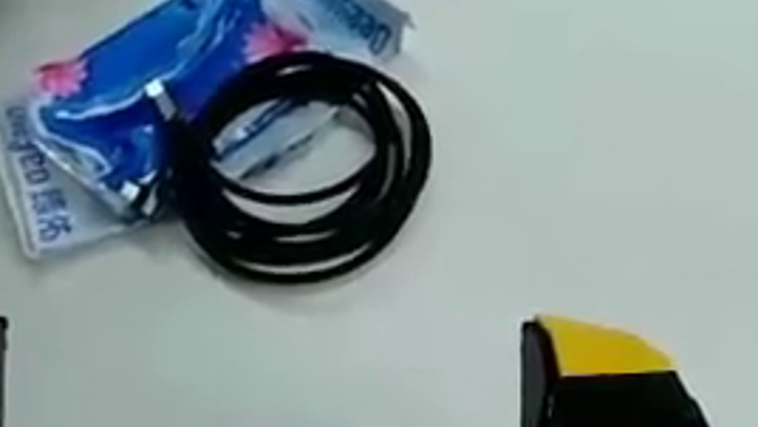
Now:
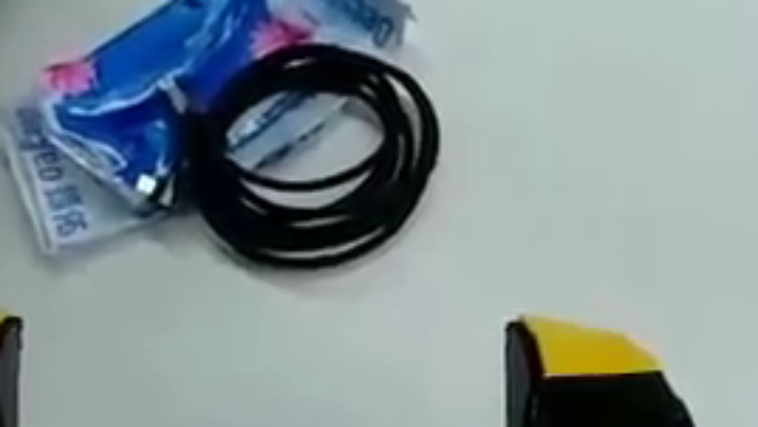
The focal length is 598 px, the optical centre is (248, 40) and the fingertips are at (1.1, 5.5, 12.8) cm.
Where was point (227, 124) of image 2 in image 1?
[215, 131]
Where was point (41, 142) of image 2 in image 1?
[27, 145]
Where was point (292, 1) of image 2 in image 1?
[289, 5]
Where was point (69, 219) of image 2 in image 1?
[53, 223]
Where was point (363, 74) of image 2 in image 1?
[356, 84]
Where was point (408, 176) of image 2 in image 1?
[398, 191]
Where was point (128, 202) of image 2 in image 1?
[112, 208]
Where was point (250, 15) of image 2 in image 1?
[244, 18]
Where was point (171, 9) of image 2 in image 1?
[165, 10]
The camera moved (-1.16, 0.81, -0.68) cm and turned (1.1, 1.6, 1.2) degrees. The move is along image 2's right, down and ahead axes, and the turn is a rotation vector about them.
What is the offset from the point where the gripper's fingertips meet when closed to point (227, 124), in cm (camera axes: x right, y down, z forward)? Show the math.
In image 1: (215, 131)
Lens distortion: small
Without the rotation = (215, 131) rotated by (-1.1, -1.6, -1.2) degrees = (200, 144)
Shift in x = 200 - 227 = -27 px
Pixels from centre = 200 - 248 = -48 px
Depth = (focal length * move right - pixels from centre * move ahead) / shift = (598 * (-1.16) - (-48) * (-0.68)) / (-27) = (-693.68 - 32.64) / (-27) = -726.32 / (-27) = 26.9 cm
Right of the camera = (x - centre x) * depth / focal length = (227 - 248) * 26.9 / 598 = -0.9 cm
Down from the camera = (y - centre y) * depth / focal length = (124 - 40) * 26.9 / 598 = 3.8 cm
Offset = (right, down, depth) - fingertips = (-0.9, 3.8, 26.9) - (1.1, 5.5, 12.8) = (-2.0, -1.7, 14.1) cm
Would the fingertips close on that exact spot? no
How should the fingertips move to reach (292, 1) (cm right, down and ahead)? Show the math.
In image 1: (289, 5)
Lens distortion: small
Without the rotation = (289, 5) rotated by (-1.1, -1.6, -1.2) degrees = (272, 16)
Shift in x = 272 - 292 = -20 px
Pixels from centre = 272 - 248 = 24 px
Depth = (focal length * move right - pixels from centre * move ahead) / shift = (598 * (-1.16) - 24 * (-0.68)) / (-20) = (-693.68 - (-16.32)) / (-20) = -677.36 / (-20) = 33.9 cm
Right of the camera = (x - centre x) * depth / focal length = (292 - 248) * 33.9 / 598 = 2.5 cm
Down from the camera = (y - centre y) * depth / focal length = (1 - 40) * 33.9 / 598 = -2.2 cm
Offset = (right, down, depth) - fingertips = (2.5, -2.2, 33.9) - (1.1, 5.5, 12.8) = (1.4, -7.7, 21.1) cm
Would the fingertips close on that exact spot? no
